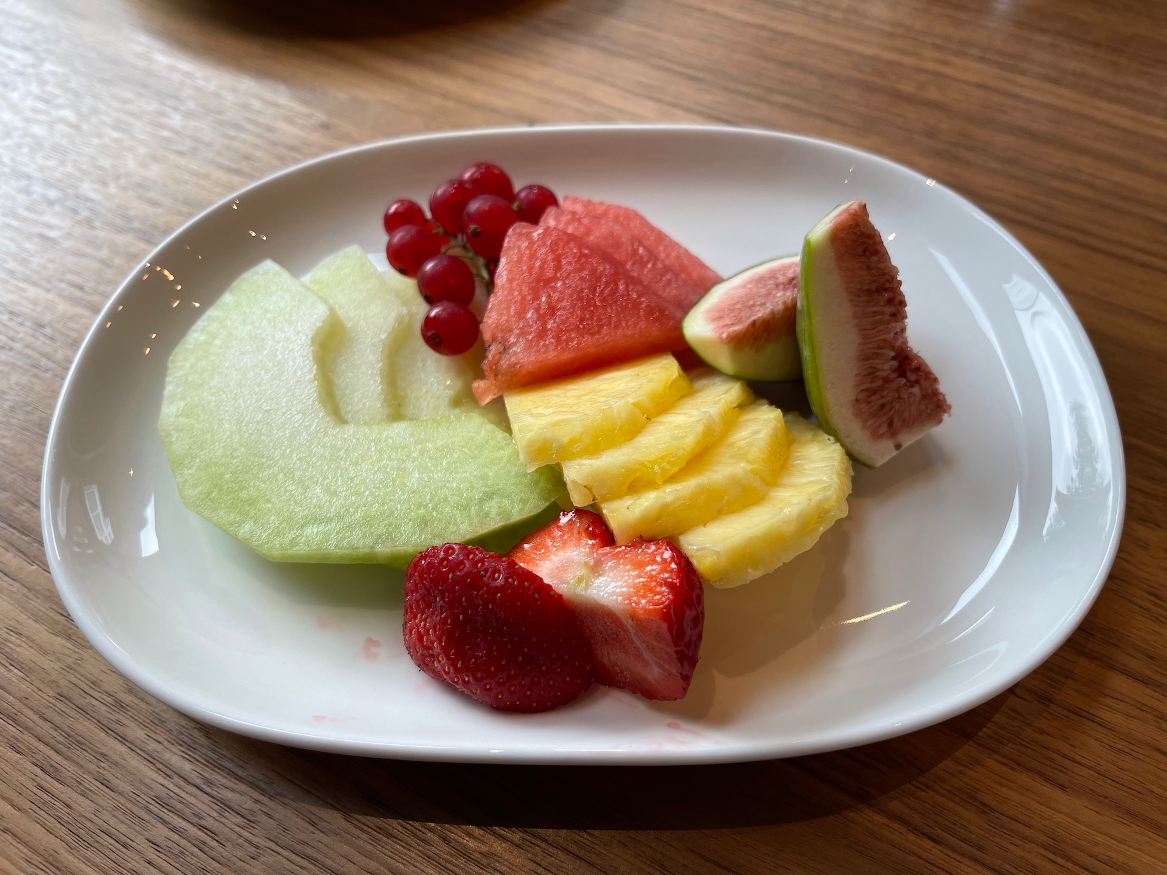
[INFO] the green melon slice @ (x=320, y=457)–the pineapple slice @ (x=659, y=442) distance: 8 cm
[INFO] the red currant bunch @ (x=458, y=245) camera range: 29 cm
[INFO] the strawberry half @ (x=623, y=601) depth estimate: 21 cm
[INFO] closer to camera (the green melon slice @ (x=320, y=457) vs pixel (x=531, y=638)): pixel (x=531, y=638)
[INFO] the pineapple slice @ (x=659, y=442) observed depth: 23 cm
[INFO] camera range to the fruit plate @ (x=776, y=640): 23 cm
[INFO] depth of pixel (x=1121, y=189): 34 cm
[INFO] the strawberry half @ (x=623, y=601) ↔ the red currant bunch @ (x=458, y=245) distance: 13 cm
